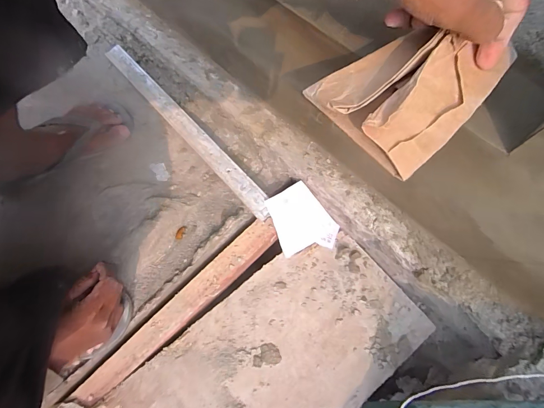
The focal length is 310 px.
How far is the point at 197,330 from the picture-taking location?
1.559 ft

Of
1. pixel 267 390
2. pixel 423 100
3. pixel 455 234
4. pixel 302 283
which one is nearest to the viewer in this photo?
pixel 423 100

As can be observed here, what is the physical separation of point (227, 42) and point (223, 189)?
0.23 metres

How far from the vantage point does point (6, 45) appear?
1.317 ft

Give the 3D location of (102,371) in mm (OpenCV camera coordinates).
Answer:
(-246, 243, 453)

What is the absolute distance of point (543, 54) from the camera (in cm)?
26.5

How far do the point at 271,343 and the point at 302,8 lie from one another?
0.44 metres

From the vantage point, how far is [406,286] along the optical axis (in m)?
0.49

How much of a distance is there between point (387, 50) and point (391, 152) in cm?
9.8

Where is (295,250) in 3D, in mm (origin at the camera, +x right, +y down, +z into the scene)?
(38, 75, 508)

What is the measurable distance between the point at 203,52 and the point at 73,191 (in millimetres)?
334

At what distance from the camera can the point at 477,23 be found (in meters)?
0.18

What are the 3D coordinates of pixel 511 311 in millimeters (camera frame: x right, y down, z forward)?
(307, 138, 400)

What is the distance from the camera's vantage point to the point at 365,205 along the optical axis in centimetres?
46.2

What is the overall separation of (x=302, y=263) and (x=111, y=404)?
13.29 inches

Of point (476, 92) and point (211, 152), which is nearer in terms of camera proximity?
point (476, 92)

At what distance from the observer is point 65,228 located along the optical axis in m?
0.53

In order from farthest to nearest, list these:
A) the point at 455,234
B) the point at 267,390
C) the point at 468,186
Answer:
the point at 267,390
the point at 455,234
the point at 468,186

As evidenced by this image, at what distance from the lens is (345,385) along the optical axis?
1.478 ft

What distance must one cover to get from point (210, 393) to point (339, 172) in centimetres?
37.2

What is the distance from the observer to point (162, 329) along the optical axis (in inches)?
18.28

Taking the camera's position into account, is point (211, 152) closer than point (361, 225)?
No

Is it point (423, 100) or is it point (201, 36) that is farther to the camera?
point (201, 36)
